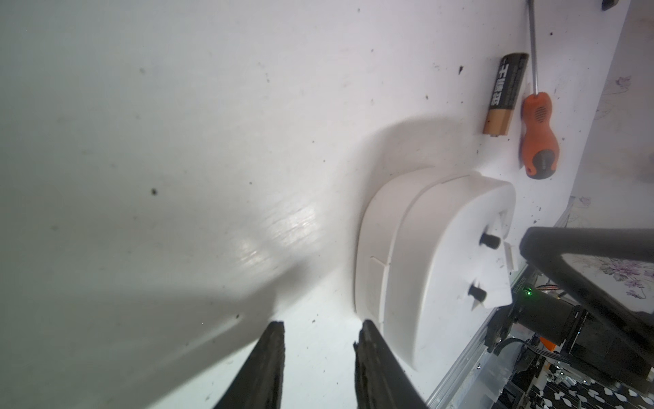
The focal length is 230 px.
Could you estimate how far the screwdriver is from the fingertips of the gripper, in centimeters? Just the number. 24.7
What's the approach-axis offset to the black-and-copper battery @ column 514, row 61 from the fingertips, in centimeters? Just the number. 10.7
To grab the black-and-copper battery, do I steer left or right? right
